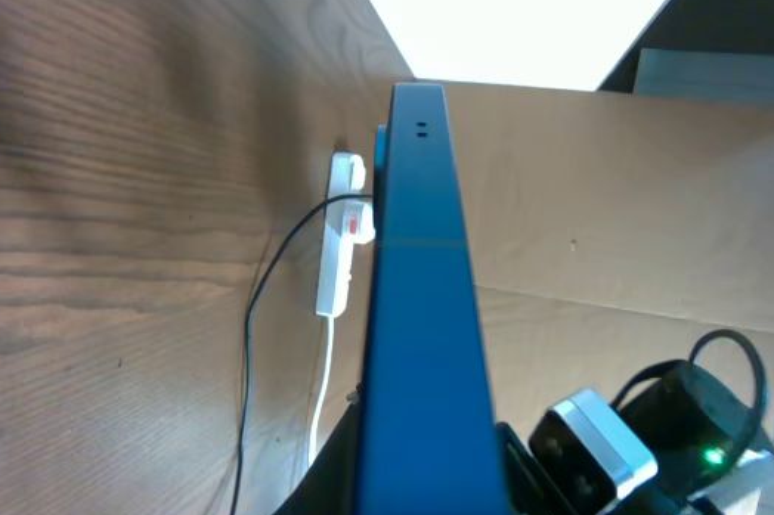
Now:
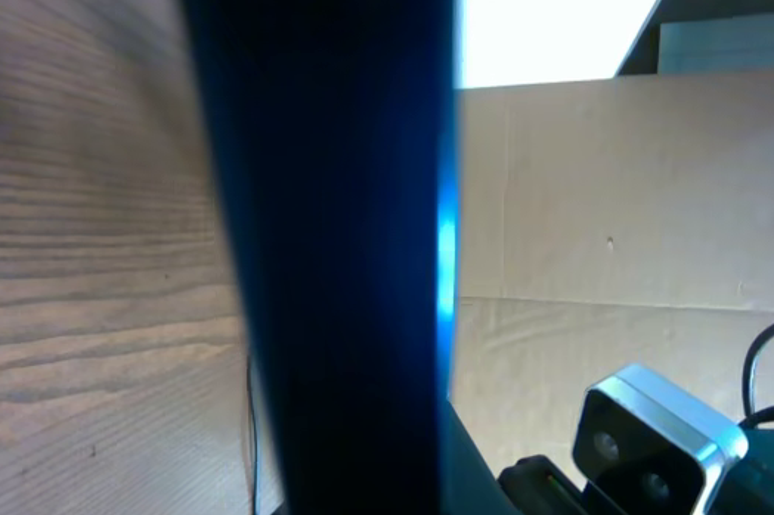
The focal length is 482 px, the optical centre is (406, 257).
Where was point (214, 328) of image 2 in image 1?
[222, 271]
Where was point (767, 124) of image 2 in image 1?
[724, 154]
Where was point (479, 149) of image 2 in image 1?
[464, 141]
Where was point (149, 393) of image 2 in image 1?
[166, 319]
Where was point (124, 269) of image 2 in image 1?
[161, 204]
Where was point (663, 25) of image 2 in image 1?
[644, 50]
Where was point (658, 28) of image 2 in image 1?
[639, 52]
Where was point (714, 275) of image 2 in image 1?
[661, 284]
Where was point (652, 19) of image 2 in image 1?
[637, 43]
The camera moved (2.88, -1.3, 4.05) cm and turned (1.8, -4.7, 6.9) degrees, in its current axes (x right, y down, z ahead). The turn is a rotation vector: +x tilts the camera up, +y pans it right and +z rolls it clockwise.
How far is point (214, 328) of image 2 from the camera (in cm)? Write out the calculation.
Match in image 1: (222, 271)
Lens distortion: small
With the camera's turn undone = (222, 271) rotated by (-1.8, 4.7, -6.9) degrees = (269, 305)
Shift in x = 269 - 214 = 55 px
Pixels from centre = 269 - 406 = -137 px
Depth = (focal length · move right - pixels from centre · move ahead) / shift = (482 · 2.88 - (-137) · 4.05) / 55 = (1388.16 - (-554.85)) / 55 = 1943.01 / 55 = 35.3 cm
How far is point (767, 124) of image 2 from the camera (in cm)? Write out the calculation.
Match in image 1: (724, 154)
Lens distortion: small
With the camera's turn undone = (724, 154) rotated by (-1.8, 4.7, -6.9) degrees = (766, 122)
Shift in y = 122 - 124 = -2 px, too small to triangulate
Depth by eye ≈ 76.2 cm
